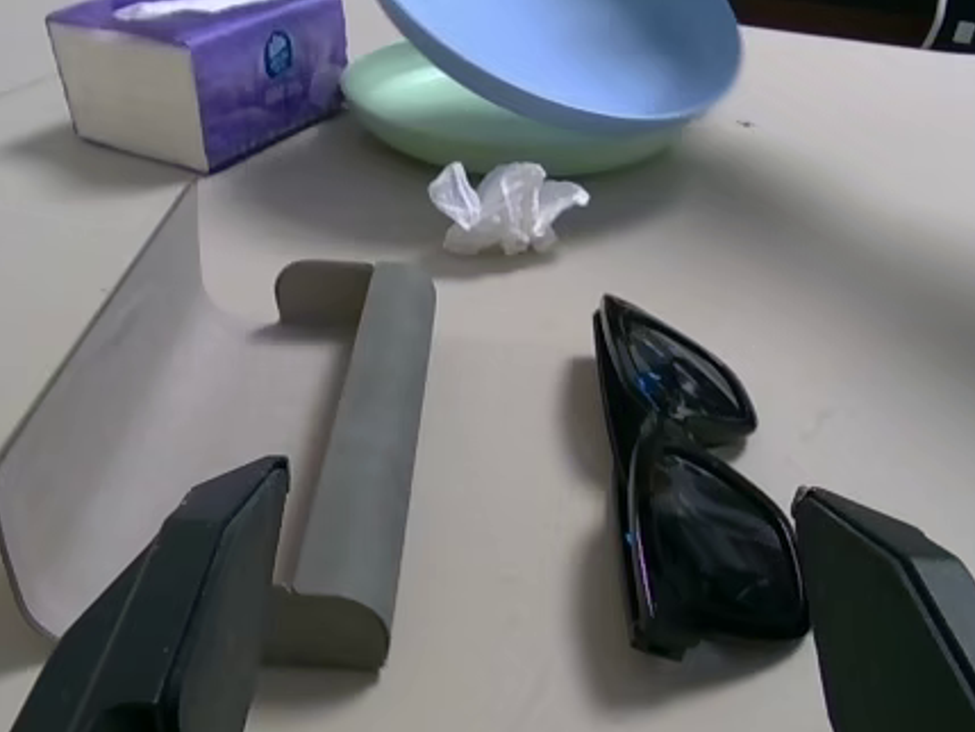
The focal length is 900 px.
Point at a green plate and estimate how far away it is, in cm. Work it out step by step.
Position in the image: (405, 96)
Endpoints: (342, 79), (620, 165)
Size in pixels = sqrt((620 - 342)**2 + (165 - 79)**2) = 291 px
Real size ~ 14.9 cm
Distance from the camera = focal length * real size / size in pixels = 900 * 14.9 / 291 = 46.1 cm
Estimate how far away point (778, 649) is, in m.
0.226
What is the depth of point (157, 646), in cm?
8.4
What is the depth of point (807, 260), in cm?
38.1
